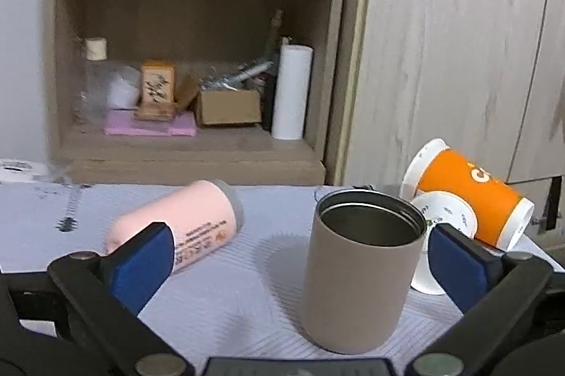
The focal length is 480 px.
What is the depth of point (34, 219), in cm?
41.1
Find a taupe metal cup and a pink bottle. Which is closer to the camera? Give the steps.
Taupe metal cup: at (383, 230), depth ~ 32.6 cm
Pink bottle: at (203, 213), depth ~ 38.1 cm
Compare the depths: 32.6 < 38.1
Answer: taupe metal cup
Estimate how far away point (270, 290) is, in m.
0.374
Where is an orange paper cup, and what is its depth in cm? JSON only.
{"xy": [503, 213], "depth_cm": 44.2}
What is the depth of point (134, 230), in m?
0.340
